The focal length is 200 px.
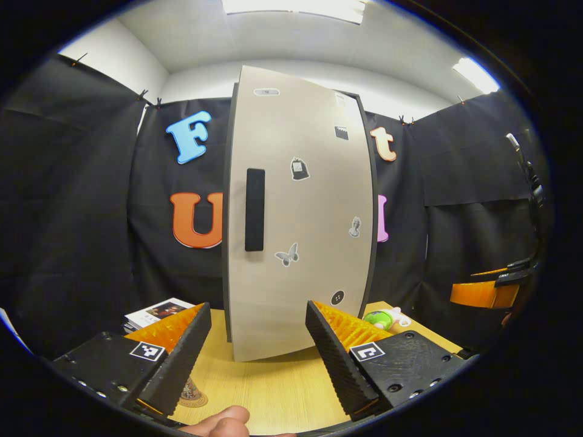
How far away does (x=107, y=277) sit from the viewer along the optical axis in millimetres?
568

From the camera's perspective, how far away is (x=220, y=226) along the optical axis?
85.1 centimetres

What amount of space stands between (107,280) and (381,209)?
4.769 feet

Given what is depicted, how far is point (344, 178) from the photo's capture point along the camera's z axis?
40.4cm

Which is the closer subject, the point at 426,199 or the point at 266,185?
the point at 266,185

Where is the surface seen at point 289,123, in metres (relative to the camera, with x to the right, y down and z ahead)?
(0.002, -0.210, 0.338)

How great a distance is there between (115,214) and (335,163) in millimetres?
968

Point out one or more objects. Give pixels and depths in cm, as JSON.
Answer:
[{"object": "cabinet door", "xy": [296, 218], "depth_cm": 34.1}]

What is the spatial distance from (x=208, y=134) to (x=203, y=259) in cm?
74.9

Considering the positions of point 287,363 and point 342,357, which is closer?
point 342,357

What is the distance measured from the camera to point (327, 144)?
382mm

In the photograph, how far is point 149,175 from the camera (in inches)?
31.13

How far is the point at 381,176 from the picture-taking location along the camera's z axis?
3.287ft

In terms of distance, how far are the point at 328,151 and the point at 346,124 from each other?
0.128 m

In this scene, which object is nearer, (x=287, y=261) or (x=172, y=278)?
(x=287, y=261)

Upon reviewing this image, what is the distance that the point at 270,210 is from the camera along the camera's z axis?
316 millimetres

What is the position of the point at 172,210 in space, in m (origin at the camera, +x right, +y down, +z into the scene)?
(-0.573, -0.048, 0.816)

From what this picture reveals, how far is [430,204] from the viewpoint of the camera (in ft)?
3.224
